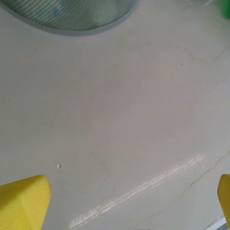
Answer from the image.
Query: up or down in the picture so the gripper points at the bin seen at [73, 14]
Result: up
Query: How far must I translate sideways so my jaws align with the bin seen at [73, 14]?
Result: left: 6.2 centimeters
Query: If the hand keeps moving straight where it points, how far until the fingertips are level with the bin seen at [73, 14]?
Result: 14.9 centimeters
